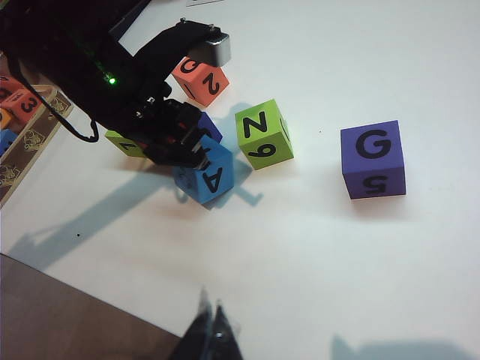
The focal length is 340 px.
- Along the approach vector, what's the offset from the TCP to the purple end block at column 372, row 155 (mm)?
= 207
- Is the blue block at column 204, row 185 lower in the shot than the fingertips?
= no
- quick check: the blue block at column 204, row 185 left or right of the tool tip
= left
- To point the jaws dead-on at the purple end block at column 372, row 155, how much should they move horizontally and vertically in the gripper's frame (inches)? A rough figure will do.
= 5 to the right, then 2 down
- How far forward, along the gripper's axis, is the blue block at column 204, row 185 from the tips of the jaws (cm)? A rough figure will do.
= 25
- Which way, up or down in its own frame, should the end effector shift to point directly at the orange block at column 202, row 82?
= down
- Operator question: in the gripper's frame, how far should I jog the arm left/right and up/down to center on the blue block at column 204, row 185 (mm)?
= 39 to the left, then 117 down
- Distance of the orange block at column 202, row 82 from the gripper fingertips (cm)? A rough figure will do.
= 42
